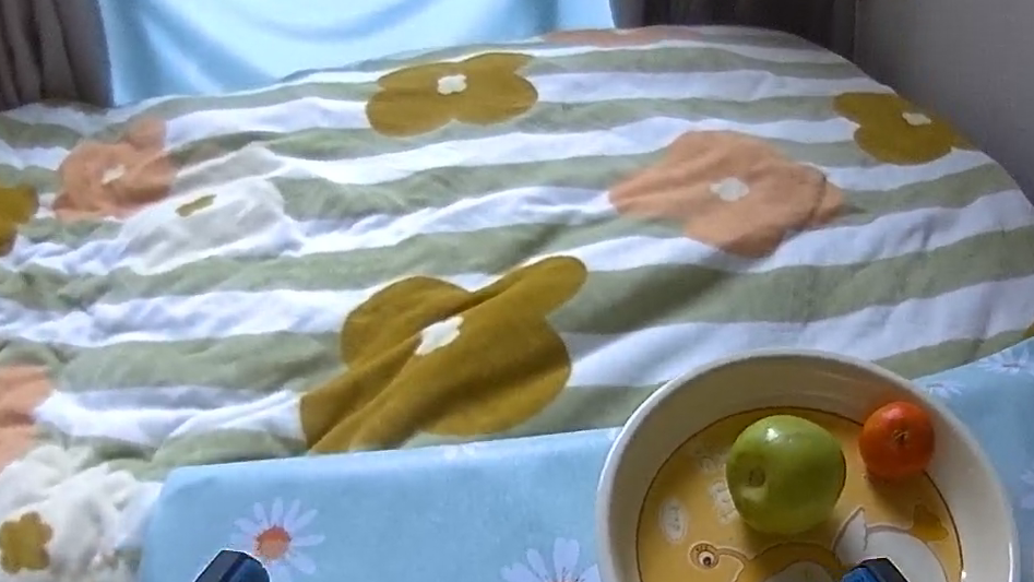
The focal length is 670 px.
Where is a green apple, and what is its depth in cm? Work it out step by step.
Pixel: (783, 464)
Edge pixels: (756, 530), (810, 421)
Apparent size = √((810 − 756)² + (530 − 421)²) = 122 px
Actual size ≈ 5.3 cm
Distance = focal length × actual size / apparent size = 670 × 5.3 / 122 = 29.1 cm
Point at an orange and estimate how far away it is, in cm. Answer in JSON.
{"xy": [899, 435], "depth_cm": 29.4}
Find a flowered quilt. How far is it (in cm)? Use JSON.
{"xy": [44, 311], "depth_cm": 71.7}
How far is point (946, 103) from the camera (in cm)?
106.6
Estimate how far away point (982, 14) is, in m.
0.90
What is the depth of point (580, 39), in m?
1.11
